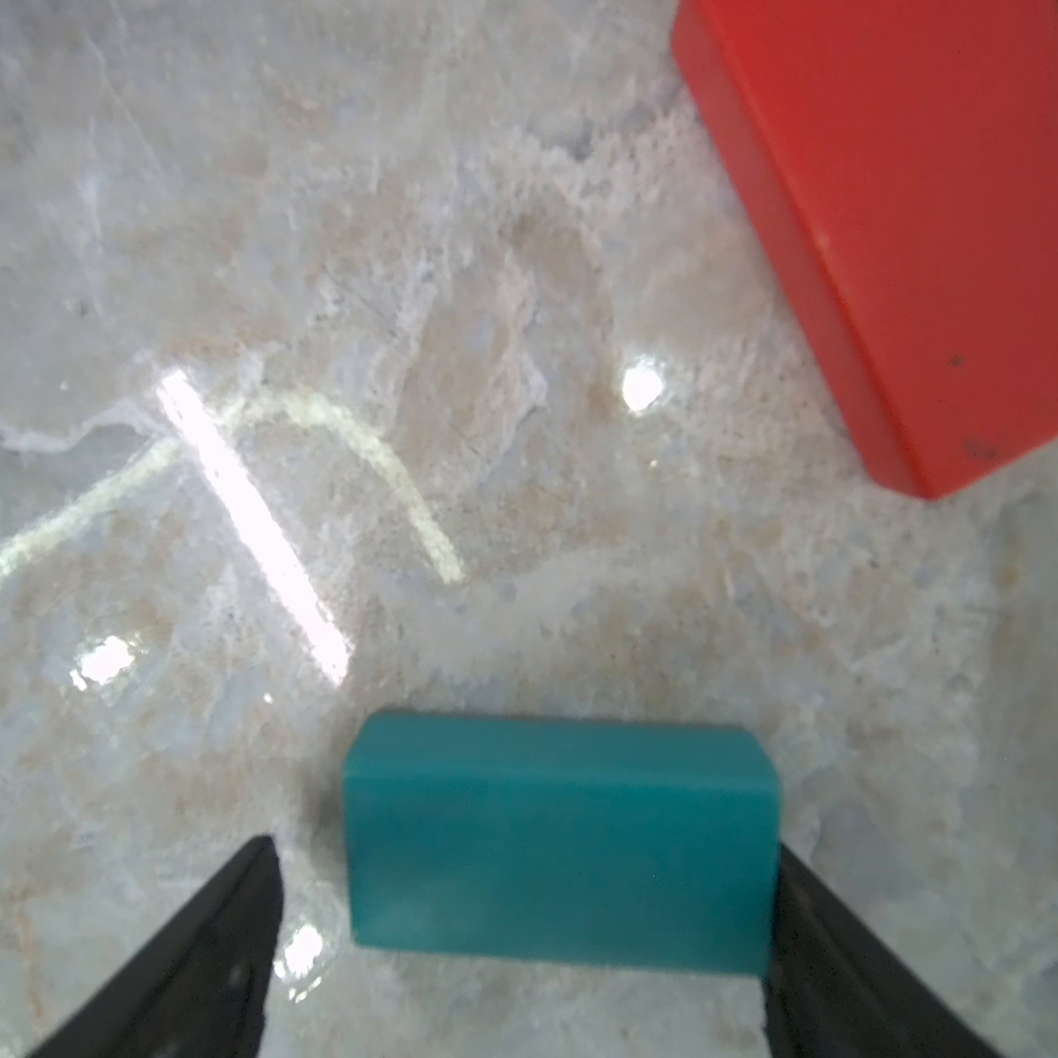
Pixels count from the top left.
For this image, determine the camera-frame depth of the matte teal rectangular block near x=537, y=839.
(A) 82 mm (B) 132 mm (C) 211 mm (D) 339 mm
(A)
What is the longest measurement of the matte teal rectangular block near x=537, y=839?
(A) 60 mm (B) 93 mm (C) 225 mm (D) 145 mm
(A)
